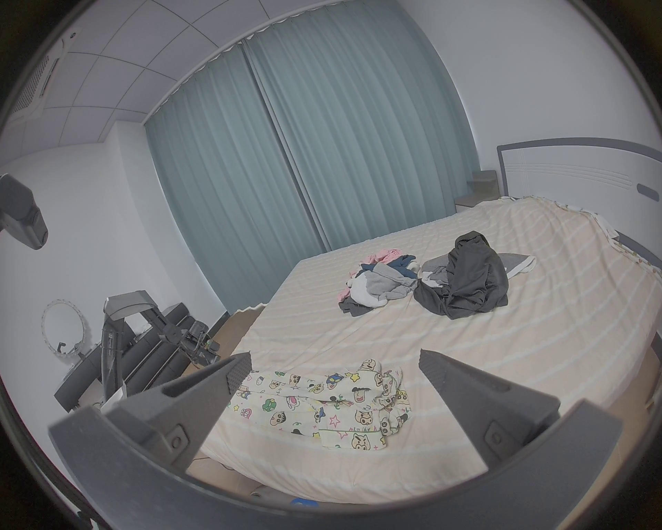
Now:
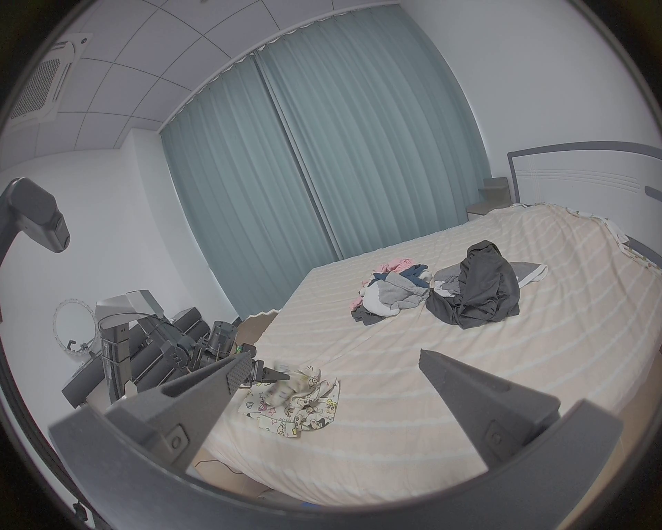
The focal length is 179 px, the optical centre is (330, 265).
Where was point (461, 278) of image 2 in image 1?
[449, 269]
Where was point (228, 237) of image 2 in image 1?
[214, 230]
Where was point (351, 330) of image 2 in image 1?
[339, 322]
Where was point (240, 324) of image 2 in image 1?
[228, 319]
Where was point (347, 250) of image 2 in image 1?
[335, 241]
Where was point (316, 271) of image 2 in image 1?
[304, 263]
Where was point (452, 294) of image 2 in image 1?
[440, 284]
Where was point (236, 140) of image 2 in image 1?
[222, 131]
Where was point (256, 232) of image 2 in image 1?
[242, 225]
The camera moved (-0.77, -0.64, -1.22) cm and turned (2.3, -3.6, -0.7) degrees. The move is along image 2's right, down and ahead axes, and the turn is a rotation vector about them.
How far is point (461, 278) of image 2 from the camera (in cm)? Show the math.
In image 1: (449, 269)
Lens distortion: too large to triangulate
Depth ≈ 54.6 cm
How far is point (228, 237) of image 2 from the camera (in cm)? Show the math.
In image 1: (214, 230)
Lens distortion: too large to triangulate
Depth ≈ 188.9 cm
